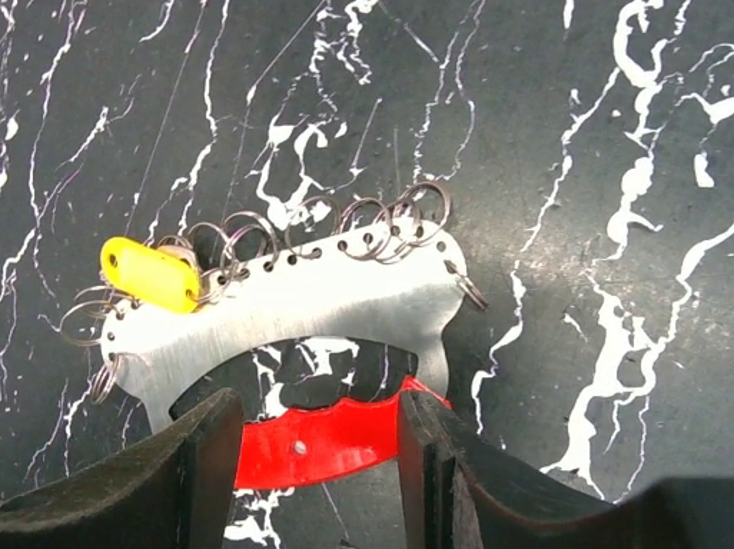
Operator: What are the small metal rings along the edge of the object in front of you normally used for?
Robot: They are normally used for holding keys or tags together.
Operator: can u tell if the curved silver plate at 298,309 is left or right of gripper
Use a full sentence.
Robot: With respect to the fingers, the curved silver plate at 298,309 is located on the left.
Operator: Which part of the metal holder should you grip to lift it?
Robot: Grip its red handle.
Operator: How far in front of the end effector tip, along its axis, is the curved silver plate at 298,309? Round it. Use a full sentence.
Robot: Along the gripper's pointing direction, the curved silver plate at 298,309 lies ahead of the fingertips by 6 cm.
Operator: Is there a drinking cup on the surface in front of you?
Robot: No, there is no drinking cup in view.
